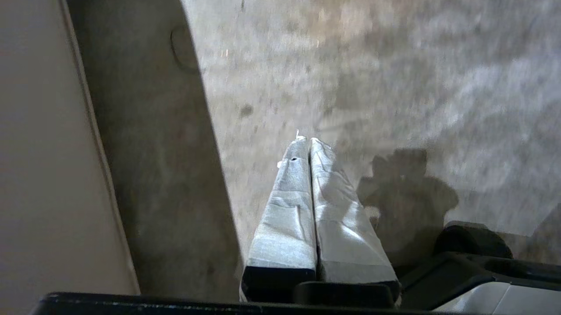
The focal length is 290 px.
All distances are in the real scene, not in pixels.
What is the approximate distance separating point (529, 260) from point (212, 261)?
0.62m

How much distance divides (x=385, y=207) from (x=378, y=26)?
33.7 cm

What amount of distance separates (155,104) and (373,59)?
415mm

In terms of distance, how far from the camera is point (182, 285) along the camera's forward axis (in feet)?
1.86

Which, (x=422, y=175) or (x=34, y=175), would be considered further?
(x=422, y=175)

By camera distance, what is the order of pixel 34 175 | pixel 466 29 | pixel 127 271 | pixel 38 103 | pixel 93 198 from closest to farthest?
pixel 34 175 → pixel 38 103 → pixel 93 198 → pixel 127 271 → pixel 466 29

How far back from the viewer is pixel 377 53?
0.52m

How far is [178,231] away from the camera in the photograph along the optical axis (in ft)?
1.83

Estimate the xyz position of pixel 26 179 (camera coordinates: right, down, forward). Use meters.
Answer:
(-0.239, 0.017, 0.266)

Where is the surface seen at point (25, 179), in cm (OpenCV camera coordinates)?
(-23.9, 1.7, 26.5)

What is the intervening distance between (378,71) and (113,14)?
499 millimetres

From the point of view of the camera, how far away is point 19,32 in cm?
29.3

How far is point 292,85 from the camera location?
0.53 m

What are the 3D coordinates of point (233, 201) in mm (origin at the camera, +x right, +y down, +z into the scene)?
(-90, 77, 549)

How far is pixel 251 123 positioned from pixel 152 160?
0.20 meters

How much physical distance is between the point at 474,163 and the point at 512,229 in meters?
0.15

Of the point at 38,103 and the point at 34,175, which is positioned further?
the point at 38,103

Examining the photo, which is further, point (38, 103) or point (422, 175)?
point (422, 175)

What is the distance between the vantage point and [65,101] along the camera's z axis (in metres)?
0.34

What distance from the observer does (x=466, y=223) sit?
1.788 ft

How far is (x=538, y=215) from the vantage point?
54.0 cm

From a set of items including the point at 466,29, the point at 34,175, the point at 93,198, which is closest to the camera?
the point at 34,175

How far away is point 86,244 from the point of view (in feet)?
1.08
